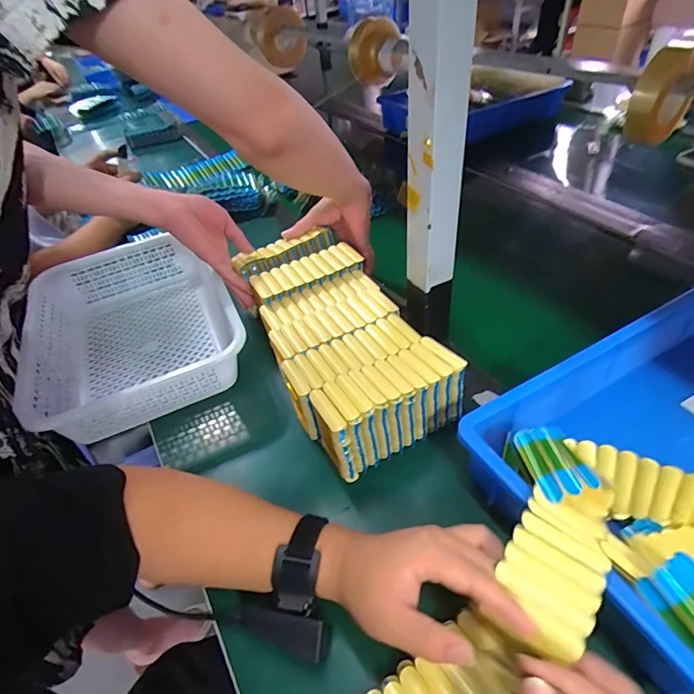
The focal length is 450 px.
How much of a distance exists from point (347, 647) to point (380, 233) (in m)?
0.743

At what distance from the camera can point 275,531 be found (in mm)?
373

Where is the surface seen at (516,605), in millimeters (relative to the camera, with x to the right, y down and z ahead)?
(111, 169, 292)

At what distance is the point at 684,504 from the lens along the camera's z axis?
37.7 centimetres

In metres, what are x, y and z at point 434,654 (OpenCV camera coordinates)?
(0.056, 0.196, 0.286)

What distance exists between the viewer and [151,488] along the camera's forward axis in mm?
402

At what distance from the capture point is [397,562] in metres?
0.322

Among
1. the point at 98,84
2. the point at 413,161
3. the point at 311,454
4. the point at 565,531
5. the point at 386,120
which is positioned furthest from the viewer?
the point at 98,84

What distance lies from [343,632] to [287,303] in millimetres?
384

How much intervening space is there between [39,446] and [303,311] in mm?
345

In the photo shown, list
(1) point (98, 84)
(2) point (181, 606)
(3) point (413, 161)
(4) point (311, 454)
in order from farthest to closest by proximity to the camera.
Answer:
(1) point (98, 84) > (2) point (181, 606) > (4) point (311, 454) > (3) point (413, 161)

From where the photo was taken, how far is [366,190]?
0.605m

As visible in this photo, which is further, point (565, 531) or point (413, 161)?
point (413, 161)

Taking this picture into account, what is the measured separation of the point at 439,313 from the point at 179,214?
0.352 m

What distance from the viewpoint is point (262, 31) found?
57.01 inches

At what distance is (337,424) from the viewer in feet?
1.401

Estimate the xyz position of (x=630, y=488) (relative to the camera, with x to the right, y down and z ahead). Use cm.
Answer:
(25.0, 12.5, 39.5)

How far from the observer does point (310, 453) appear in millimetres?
527

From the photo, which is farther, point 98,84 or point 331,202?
point 98,84

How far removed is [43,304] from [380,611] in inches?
25.84

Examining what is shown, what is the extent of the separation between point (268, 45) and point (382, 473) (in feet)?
5.103

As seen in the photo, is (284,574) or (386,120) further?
(386,120)

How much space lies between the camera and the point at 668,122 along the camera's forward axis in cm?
80.0
